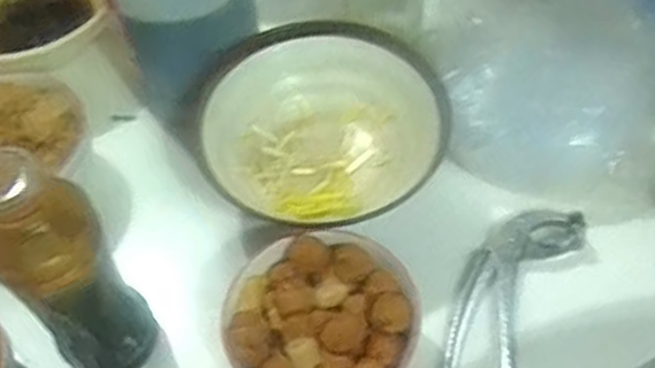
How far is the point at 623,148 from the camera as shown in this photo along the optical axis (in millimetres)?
614

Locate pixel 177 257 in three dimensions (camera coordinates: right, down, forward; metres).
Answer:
(-0.138, 0.067, 0.718)

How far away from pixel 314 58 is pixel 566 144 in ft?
0.714

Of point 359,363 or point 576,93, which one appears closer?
point 359,363

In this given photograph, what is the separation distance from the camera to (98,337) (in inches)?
20.32

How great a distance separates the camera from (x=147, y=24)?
63.7 centimetres

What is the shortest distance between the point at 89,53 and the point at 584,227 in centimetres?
43.5

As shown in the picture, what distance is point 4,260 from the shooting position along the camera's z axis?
42.5cm

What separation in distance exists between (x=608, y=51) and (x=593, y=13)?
3.1 cm

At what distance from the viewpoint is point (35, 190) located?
412 millimetres

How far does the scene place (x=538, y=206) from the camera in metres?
0.615

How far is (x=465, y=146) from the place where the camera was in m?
0.612

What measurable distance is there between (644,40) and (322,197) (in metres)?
0.276

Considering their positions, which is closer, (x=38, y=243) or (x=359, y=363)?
(x=38, y=243)

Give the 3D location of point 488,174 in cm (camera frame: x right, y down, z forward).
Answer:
(12.8, -0.8, 61.6)

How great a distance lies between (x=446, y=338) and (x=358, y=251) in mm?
103

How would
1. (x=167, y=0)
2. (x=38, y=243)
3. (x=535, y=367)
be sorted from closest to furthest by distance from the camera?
(x=38, y=243) → (x=535, y=367) → (x=167, y=0)

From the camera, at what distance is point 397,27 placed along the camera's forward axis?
67.1 cm

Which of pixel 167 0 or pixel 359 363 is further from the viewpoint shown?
pixel 167 0

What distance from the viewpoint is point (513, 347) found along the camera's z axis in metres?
0.567

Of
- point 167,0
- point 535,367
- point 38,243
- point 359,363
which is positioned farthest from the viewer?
point 167,0

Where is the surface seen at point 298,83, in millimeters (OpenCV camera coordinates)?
(-24, -84, 654)

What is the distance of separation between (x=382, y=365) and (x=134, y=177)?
327 millimetres
